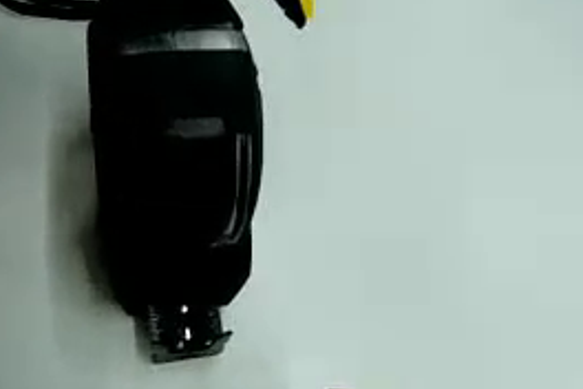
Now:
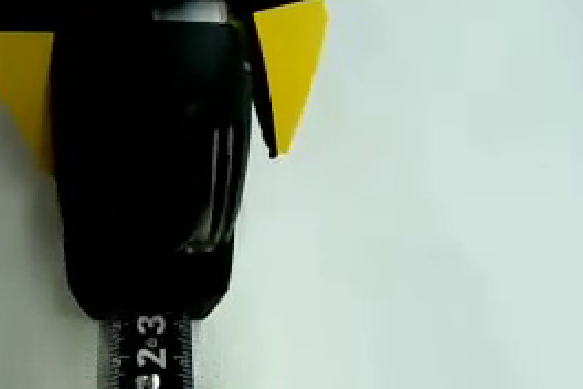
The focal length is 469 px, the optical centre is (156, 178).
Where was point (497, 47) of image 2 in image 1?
[458, 24]
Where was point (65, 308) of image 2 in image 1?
[89, 308]
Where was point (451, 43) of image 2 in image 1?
[413, 24]
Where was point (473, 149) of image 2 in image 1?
[444, 121]
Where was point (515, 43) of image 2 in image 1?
[474, 18]
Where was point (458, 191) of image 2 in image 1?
[434, 161]
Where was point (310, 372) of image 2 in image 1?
[321, 337]
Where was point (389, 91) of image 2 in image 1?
[361, 76]
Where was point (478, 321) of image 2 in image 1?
[466, 277]
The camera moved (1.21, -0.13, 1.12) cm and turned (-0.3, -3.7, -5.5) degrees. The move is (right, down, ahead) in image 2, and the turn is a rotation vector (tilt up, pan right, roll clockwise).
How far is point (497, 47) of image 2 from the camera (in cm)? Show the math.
Same point in image 1: (458, 24)
Lens distortion: too large to triangulate
Depth by eye ~ 23.4 cm
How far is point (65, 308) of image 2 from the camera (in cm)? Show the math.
Same point in image 1: (89, 308)
Lens distortion: small
Without the rotation = (89, 308) rotated by (0.3, 3.7, 5.5) degrees = (108, 299)
Parallax in x = 108 - 65 = 43 px
Pixels from centre = 108 - 156 = -48 px
Depth = (focal length * move right - pixels from centre * move ahead) / parallax = (469 * 1.21 - (-48) * 1.12) / 43 = (567.49 - (-53.76)) / 43 = 621.25 / 43 = 14.4 cm
